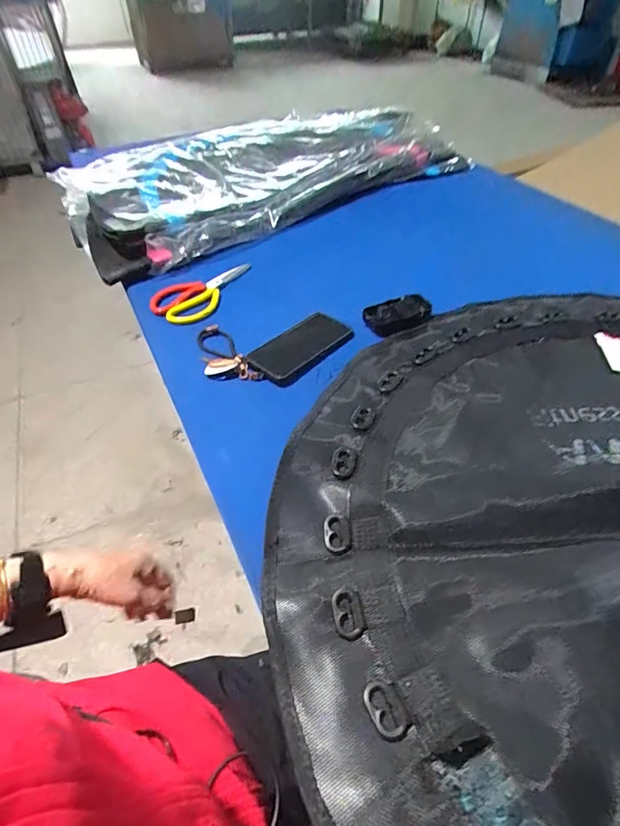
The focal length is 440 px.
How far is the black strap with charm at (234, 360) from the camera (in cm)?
65.3
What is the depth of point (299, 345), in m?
0.65
